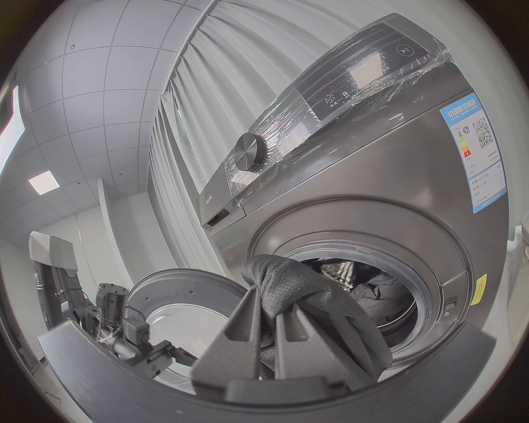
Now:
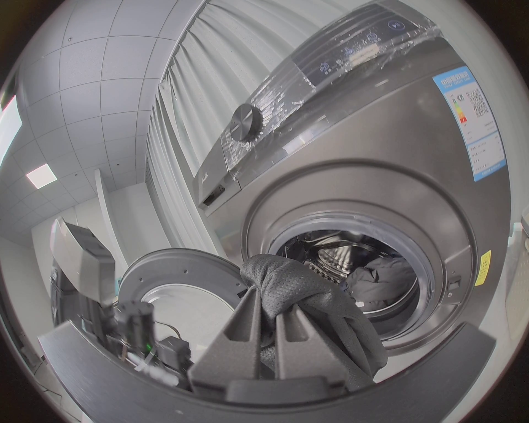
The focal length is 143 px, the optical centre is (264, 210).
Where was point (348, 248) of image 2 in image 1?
[350, 263]
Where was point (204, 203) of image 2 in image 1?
[208, 224]
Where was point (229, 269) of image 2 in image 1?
[234, 289]
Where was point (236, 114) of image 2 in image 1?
[240, 142]
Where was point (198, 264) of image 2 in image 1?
[204, 285]
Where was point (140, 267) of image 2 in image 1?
[146, 287]
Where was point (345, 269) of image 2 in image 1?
[347, 283]
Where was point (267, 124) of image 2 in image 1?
[271, 155]
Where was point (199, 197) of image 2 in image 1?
[203, 217]
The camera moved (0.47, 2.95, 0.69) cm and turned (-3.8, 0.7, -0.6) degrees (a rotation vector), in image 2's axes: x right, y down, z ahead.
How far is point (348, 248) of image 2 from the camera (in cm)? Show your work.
In image 1: (350, 263)
Lens distortion: too large to triangulate
Estimated depth ≈ 47.7 cm
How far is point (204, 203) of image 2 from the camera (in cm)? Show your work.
In image 1: (208, 224)
Lens distortion: small
With the camera's turn undone = (208, 224) rotated by (3.8, -0.7, 0.6) degrees = (206, 214)
Shift in y = 214 - 203 = 11 px
Pixels from centre = 214 - 210 = 4 px
Depth = (focal length × move down - pixels from centre × move ahead) / shift = (143 × 2.95 - 4 × 0.69) / 11 = (421.85 - 2.76) / 11 = 419.09 / 11 = 38.1 cm
